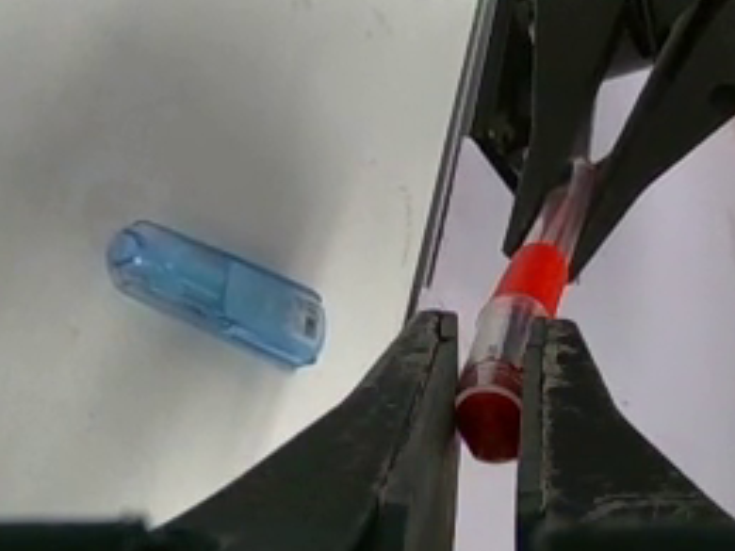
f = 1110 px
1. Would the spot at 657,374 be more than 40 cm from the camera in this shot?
yep
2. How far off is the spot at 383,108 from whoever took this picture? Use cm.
46.7 cm
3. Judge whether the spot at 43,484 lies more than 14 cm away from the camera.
yep
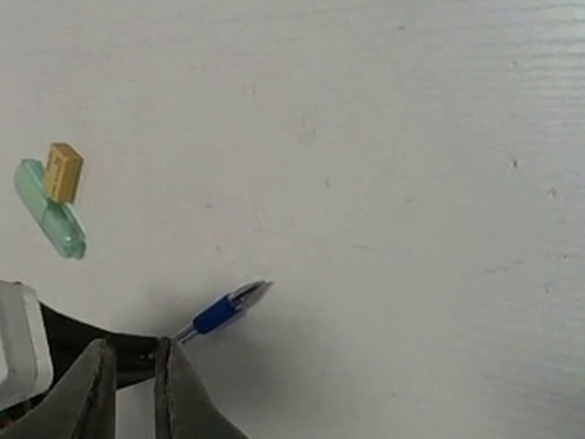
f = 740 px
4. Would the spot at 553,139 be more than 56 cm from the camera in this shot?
nope
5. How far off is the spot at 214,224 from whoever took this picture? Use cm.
37.4 cm
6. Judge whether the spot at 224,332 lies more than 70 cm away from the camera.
nope
